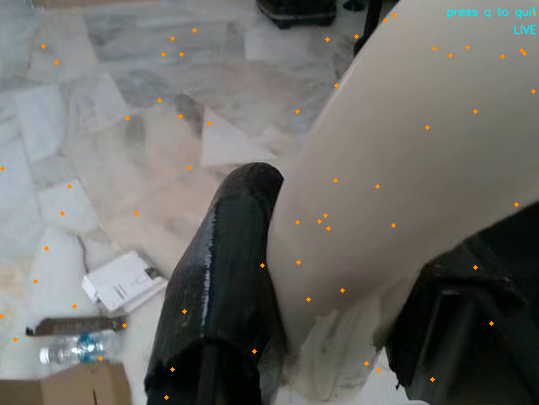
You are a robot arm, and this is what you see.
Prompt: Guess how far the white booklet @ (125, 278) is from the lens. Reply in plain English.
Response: It's about 868 millimetres away.

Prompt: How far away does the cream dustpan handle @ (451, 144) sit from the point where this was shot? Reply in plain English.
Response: About 70 millimetres.

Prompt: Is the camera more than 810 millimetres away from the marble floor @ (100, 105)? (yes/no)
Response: yes

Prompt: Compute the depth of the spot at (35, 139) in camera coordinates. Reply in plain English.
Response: Estimated at 1157 millimetres.

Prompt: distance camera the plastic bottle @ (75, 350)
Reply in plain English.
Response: It's 778 millimetres away.

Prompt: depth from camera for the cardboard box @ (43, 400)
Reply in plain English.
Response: 738 millimetres.

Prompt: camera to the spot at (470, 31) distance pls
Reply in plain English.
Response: About 63 millimetres from the camera.

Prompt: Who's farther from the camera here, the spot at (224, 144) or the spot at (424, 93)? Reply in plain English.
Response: the spot at (224, 144)

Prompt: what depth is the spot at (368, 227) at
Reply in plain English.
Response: It's about 88 millimetres away.

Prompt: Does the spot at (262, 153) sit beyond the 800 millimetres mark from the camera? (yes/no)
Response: yes

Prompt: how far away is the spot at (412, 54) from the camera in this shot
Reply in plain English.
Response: Around 70 millimetres.

